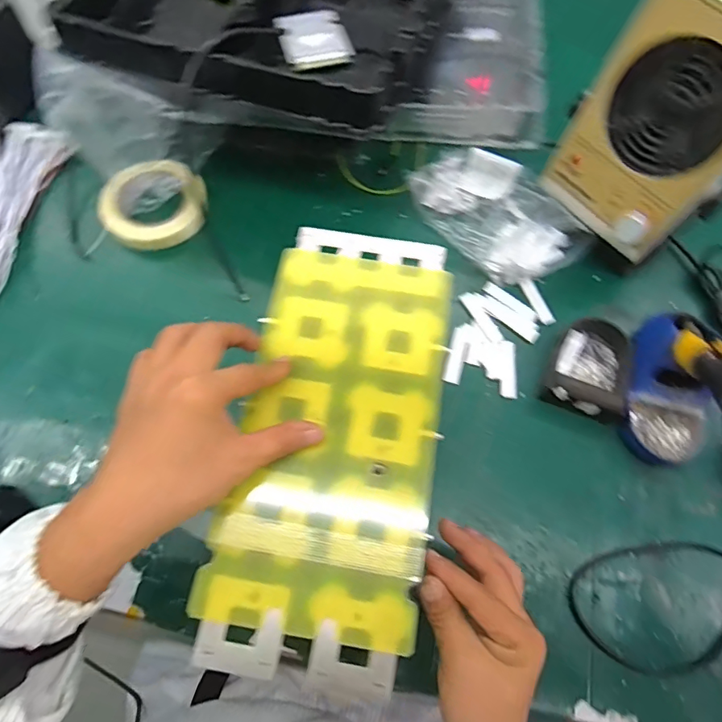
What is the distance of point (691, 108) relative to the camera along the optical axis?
1.356ft

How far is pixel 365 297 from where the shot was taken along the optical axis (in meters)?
0.39

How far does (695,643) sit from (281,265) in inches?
18.91

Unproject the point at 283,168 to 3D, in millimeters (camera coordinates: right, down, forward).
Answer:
(-98, -242, 606)

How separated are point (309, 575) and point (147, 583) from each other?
20.7 cm

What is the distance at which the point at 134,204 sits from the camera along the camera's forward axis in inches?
22.23

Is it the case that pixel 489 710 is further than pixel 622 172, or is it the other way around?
pixel 622 172

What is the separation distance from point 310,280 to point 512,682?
310 mm

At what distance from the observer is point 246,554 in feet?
1.01

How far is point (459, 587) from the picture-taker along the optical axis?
0.32 meters

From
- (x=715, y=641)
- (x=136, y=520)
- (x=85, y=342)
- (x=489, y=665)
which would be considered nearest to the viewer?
(x=136, y=520)

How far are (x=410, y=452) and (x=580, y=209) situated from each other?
0.36 m

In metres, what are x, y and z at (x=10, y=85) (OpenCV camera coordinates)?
(-0.432, -0.340, 0.593)

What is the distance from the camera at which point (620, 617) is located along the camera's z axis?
0.42 metres

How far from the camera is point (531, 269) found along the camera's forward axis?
55.0cm

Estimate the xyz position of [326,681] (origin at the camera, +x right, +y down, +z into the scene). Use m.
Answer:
(-0.020, 0.188, 0.282)

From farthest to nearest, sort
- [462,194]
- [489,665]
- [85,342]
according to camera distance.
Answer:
[462,194], [85,342], [489,665]

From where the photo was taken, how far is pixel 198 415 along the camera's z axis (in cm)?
28.4

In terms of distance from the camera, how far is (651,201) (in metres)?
0.47

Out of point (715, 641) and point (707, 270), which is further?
point (707, 270)

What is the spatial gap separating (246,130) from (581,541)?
0.57 metres

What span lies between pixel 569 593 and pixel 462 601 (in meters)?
0.17
